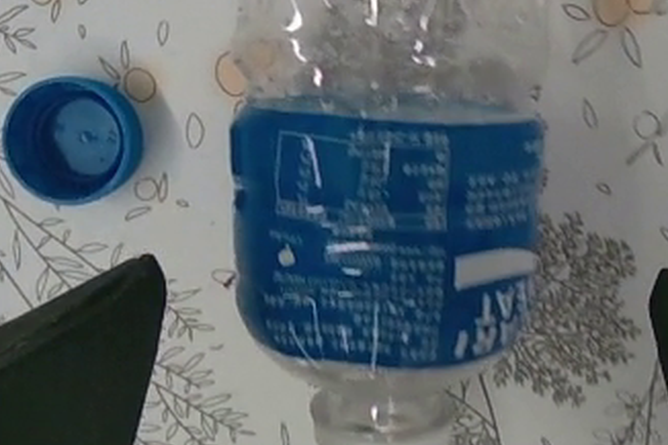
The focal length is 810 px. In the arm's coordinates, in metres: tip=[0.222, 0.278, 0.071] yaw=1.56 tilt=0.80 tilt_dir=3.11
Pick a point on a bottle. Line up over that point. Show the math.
Bottle: pixel (392, 37)
Where the gripper would land: (406, 280)
Gap right in the image: about -0.004 m
Gap up in the image: about 0.050 m
Image right, in the arm's axes = (cos(yaw), sin(yaw)) = (cos(1.56), sin(1.56)) = (0.011, 1.000)
Image up, in the arm's axes = (-sin(yaw), cos(yaw)) = (-1.000, 0.011)
Move = gap right * image right + gap up * image up = -0.004 * (0.011, 1.000) + 0.050 * (-1.000, 0.011) = (-0.050, -0.003) m
Goal = tip + move = (0.222, 0.278) + (-0.050, -0.003) = (0.172, 0.275) m
Length of the move = sqrt((-0.050)^2 + (-0.003)^2) = 0.050 m
Already lined up (within 0.02 m)? 0.050 >= 0.02, so no
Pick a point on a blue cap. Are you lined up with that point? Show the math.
Blue cap: pixel (72, 134)
Where the gripper would land: (406, 280)
Gap right in the image: about -0.084 m
Gap up in the image: about 0.025 m
Image right, in the arm's axes = (cos(yaw), sin(yaw)) = (cos(1.56), sin(1.56)) = (0.011, 1.000)
Image up, in the arm's axes = (-sin(yaw), cos(yaw)) = (-1.000, 0.011)
Move = gap right * image right + gap up * image up = -0.084 * (0.011, 1.000) + 0.025 * (-1.000, 0.011) = (-0.026, -0.084) m
Goal = tip + move = (0.222, 0.278) + (-0.026, -0.084) = (0.196, 0.194) m
Length of the move = sqrt((-0.026)^2 + (-0.084)^2) = 0.088 m
Lined up (within 0.02 m)? 0.088 >= 0.02, so no
